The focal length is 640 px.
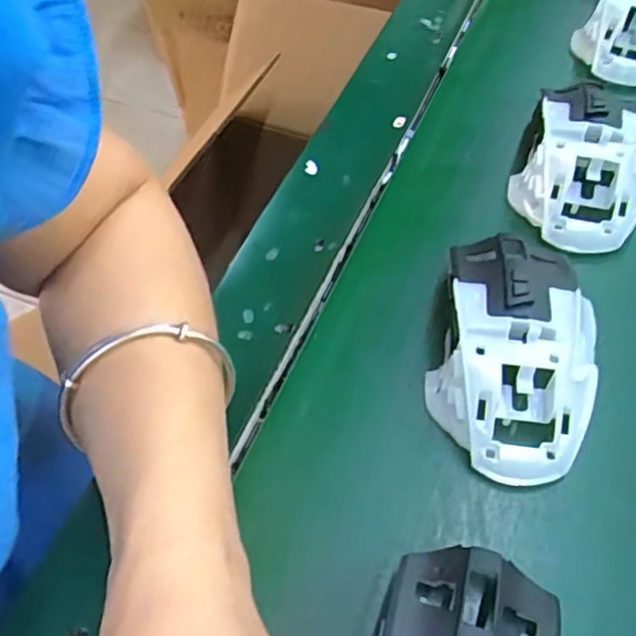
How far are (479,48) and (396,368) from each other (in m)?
0.241

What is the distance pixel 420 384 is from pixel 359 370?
0.028m

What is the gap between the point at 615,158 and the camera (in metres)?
0.307

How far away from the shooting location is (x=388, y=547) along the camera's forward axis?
0.808ft

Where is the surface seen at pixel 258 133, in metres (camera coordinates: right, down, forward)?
(-0.082, -0.256, 0.878)

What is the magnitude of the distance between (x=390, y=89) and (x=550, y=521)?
0.896ft

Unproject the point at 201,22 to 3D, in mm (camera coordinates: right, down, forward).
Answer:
(-253, -644, 1375)

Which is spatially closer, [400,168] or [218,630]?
[218,630]

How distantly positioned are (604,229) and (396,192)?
0.353 ft

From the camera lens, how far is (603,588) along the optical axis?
0.782ft

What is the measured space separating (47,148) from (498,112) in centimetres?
25.2

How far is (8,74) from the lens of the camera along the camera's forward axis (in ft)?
0.573

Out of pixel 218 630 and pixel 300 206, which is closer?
pixel 218 630

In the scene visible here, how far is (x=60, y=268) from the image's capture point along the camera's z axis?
10.88 inches

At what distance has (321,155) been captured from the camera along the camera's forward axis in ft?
1.184

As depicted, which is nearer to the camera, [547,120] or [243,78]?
[547,120]

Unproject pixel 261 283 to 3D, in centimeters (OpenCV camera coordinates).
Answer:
(-2.8, -1.7, 31.7)

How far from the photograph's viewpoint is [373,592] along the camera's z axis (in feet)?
0.771

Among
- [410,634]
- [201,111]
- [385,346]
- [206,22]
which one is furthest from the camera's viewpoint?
[206,22]

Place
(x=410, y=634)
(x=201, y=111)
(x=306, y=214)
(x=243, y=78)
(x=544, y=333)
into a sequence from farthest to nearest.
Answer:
(x=201, y=111) → (x=243, y=78) → (x=306, y=214) → (x=544, y=333) → (x=410, y=634)

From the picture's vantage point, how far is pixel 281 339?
0.294m

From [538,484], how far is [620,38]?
28.1 cm

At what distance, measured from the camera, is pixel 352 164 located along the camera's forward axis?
14.09 inches
